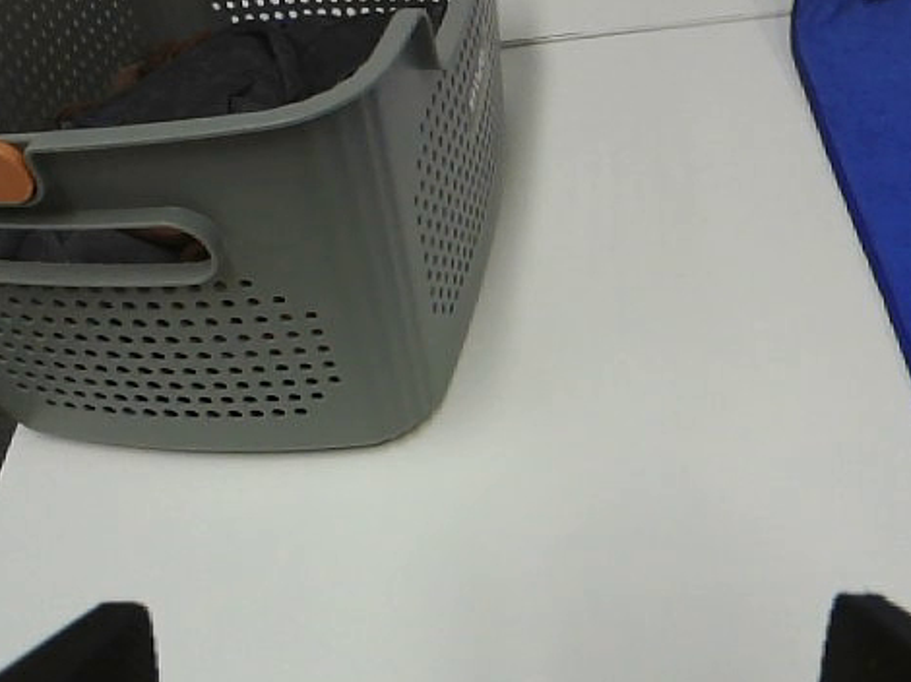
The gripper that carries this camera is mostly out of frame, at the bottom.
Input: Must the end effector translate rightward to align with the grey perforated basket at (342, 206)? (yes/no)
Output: no
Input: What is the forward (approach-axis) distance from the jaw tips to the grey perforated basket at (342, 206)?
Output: 253 mm
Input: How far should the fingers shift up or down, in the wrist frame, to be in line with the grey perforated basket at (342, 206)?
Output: up 20 mm
